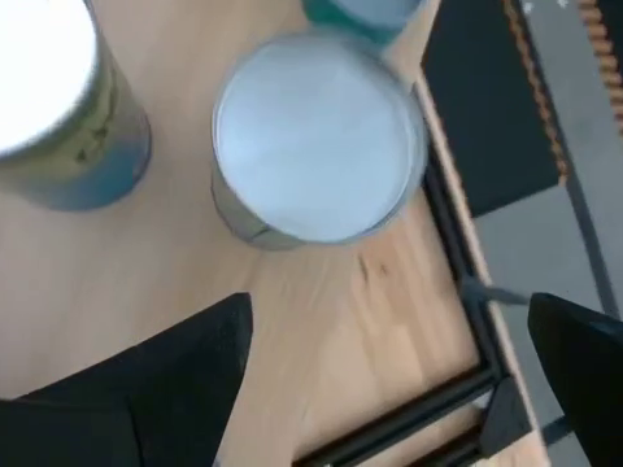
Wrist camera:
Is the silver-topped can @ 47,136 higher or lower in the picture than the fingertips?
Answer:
Higher.
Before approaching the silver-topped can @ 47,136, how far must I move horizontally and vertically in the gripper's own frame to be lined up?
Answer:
Left by 9.2 cm / up by 4.2 cm.
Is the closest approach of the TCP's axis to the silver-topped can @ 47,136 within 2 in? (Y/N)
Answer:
N.
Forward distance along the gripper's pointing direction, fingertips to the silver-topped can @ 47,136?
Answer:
1.6 cm.
